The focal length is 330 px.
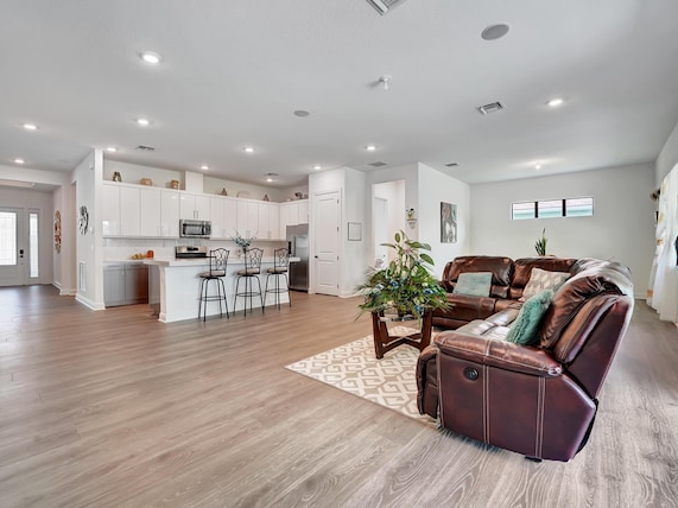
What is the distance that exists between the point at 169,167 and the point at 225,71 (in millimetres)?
4655

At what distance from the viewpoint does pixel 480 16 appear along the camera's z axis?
2.43 metres

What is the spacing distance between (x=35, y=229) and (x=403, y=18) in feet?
36.3

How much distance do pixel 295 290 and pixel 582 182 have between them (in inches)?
281

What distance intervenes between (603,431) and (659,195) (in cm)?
608

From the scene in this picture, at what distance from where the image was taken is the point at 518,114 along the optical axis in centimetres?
433

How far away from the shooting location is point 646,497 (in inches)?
58.8

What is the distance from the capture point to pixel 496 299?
158 inches

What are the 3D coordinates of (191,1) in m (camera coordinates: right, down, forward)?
(-1.00, -1.70, 2.21)

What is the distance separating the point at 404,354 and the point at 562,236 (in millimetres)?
6755

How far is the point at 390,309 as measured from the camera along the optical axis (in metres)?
3.31

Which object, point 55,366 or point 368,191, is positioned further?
point 368,191

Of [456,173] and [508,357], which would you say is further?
[456,173]

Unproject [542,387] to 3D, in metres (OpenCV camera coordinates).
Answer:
(0.97, 0.64, 1.63)

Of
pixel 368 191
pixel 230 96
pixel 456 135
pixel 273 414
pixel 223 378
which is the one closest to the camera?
pixel 273 414

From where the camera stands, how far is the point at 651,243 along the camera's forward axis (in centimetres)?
709

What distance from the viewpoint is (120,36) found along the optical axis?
8.33ft

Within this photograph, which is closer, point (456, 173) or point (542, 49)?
point (542, 49)

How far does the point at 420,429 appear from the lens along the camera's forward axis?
202 cm

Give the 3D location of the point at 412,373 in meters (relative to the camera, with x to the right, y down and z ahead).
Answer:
(0.62, 1.02, 2.87)

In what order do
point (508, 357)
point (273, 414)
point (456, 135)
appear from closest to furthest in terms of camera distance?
point (508, 357) < point (273, 414) < point (456, 135)

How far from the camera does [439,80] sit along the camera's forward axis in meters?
3.37

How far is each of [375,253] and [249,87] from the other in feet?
16.9
